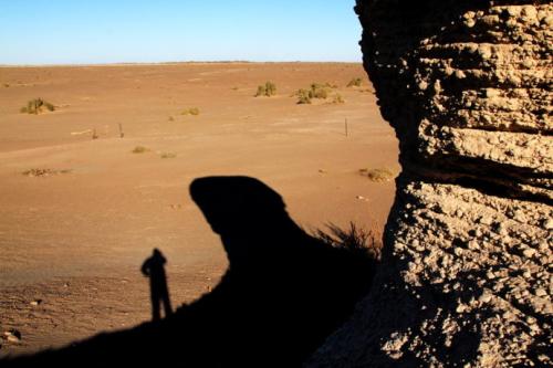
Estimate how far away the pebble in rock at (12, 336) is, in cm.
612.7
